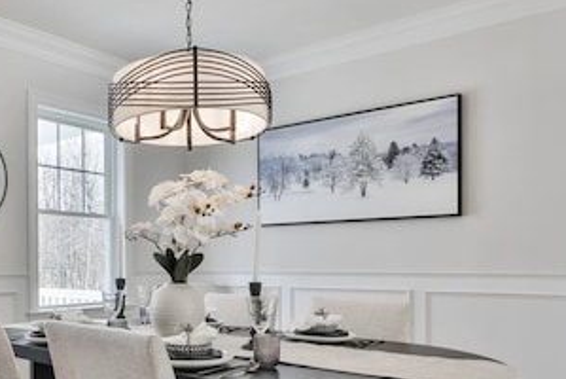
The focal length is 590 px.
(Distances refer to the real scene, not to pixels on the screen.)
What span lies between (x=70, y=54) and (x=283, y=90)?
1671 millimetres

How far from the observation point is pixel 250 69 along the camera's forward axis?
242 cm

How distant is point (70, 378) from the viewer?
147 centimetres

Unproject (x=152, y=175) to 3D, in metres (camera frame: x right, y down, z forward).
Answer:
(-1.12, -0.12, 5.02)

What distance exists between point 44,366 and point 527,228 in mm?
2985

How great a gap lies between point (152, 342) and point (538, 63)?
11.4 feet

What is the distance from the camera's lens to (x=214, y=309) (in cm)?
315

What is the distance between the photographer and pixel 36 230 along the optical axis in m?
3.96

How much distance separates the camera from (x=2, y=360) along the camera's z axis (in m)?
1.57

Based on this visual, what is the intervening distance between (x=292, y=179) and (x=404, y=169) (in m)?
0.85

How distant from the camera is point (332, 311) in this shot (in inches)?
109

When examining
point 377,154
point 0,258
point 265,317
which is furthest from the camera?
point 377,154

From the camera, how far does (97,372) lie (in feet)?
4.58

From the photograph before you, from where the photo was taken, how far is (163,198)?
1990 mm

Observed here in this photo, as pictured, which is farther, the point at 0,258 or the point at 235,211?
the point at 235,211

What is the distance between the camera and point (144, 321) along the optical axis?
2.59m

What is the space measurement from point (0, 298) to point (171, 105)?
7.46 ft

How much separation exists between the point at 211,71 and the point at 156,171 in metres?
2.88

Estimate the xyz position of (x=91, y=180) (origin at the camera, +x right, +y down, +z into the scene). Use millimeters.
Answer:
(-1507, -77, 4560)

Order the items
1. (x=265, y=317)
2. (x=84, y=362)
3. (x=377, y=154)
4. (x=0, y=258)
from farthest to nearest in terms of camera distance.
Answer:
1. (x=377, y=154)
2. (x=0, y=258)
3. (x=265, y=317)
4. (x=84, y=362)

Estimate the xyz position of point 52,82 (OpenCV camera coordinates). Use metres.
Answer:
(-1.69, -0.79, 4.25)

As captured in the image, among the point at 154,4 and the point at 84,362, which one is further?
the point at 154,4
